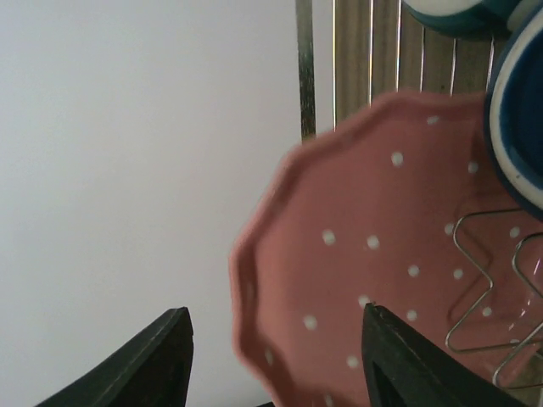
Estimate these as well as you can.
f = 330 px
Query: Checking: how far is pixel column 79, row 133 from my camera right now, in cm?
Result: Roughly 35.2 cm from the viewpoint.
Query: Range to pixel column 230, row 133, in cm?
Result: Maybe 40.6 cm.
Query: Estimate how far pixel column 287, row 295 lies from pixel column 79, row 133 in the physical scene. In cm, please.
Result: The distance is about 29.9 cm.
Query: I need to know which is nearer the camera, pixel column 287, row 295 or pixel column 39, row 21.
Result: Pixel column 287, row 295 is nearer the lens.
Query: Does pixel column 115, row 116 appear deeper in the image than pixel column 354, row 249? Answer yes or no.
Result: yes
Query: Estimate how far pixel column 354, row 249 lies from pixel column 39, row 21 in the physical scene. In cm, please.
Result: 35.6 cm
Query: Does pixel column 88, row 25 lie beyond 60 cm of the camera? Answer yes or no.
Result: no
